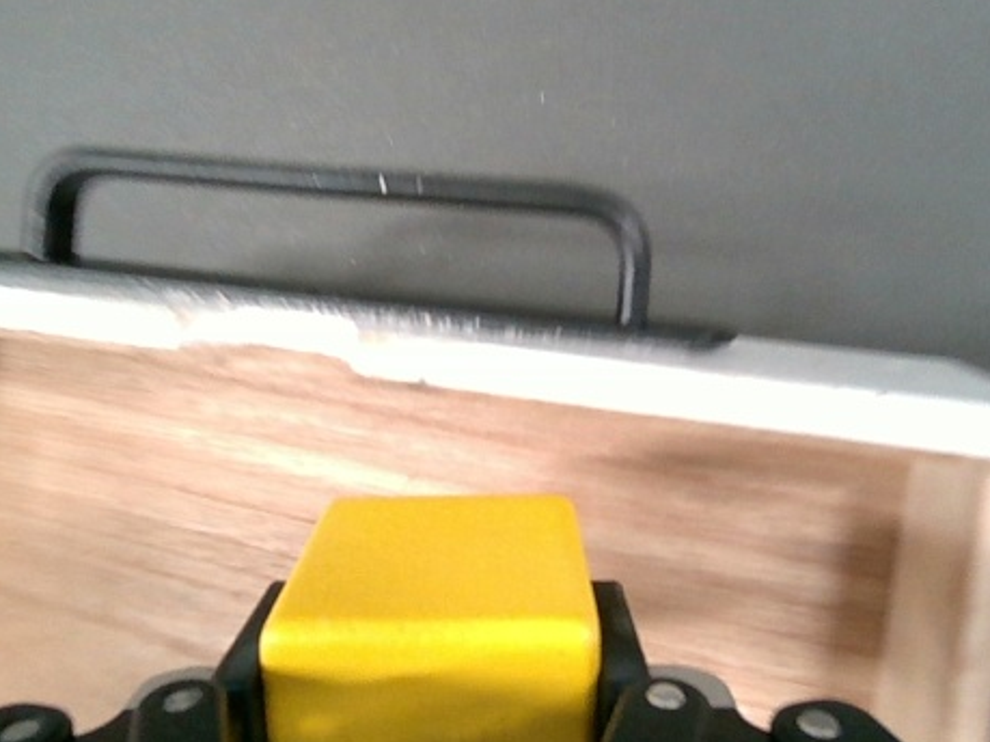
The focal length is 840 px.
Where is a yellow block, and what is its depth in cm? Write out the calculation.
Location: (430, 641)
Edge pixels: (264, 676), (596, 676)
Apparent size = 596 - 264 = 332 px
Physical size ≈ 4.7 cm
Depth = focal length × physical size / apparent size = 840 × 4.7 / 332 = 11.9 cm
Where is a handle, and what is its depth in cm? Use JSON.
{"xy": [67, 175], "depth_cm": 21.6}
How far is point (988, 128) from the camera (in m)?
0.300
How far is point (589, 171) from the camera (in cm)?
33.0
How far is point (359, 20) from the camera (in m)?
0.337
